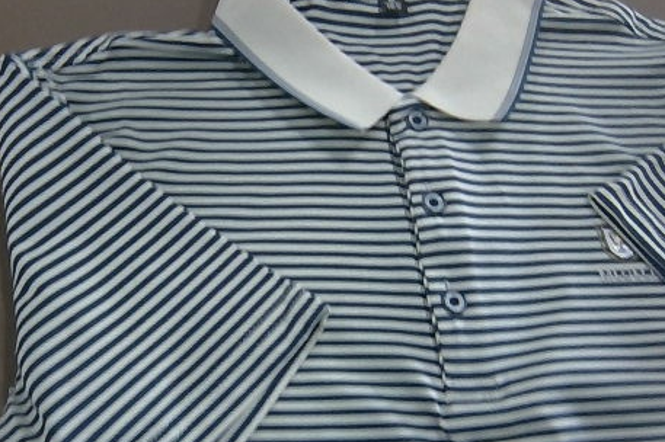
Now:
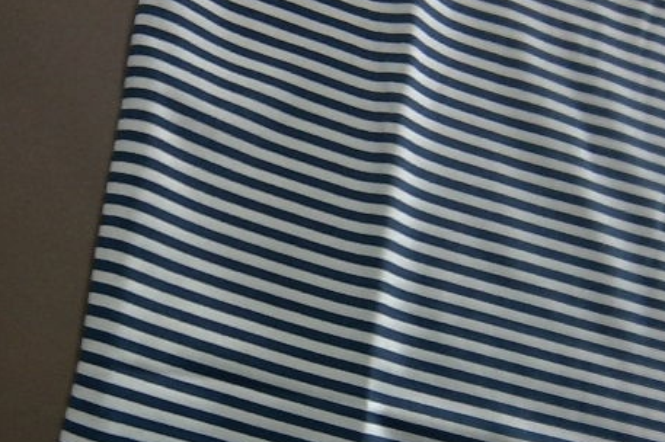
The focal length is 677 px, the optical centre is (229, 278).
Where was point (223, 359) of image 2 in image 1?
out of view
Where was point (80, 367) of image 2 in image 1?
out of view
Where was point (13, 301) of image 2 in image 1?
out of view
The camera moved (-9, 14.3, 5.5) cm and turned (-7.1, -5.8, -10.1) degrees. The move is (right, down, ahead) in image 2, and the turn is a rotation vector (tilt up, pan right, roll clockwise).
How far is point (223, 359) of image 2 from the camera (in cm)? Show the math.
Match in image 1: out of view, so can't triangulate
Depth ≈ 19.5 cm
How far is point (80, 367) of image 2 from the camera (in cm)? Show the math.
Match in image 1: out of view, so can't triangulate
Depth ≈ 18.6 cm
